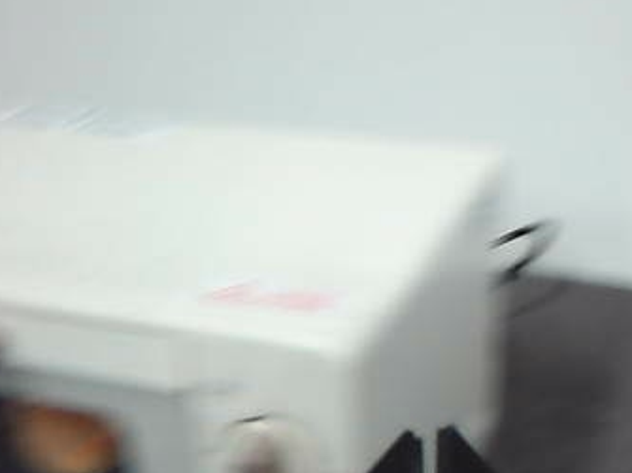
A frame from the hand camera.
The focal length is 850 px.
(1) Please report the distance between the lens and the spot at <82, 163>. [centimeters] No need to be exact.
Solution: approximately 46 cm
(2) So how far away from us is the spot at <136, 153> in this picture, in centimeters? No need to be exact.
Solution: approximately 47 cm
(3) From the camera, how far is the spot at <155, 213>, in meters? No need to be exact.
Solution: approximately 0.40 m
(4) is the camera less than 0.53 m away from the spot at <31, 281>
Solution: yes
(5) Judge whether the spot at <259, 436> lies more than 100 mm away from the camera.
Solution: yes
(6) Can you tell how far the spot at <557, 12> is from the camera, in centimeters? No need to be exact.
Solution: approximately 64 cm
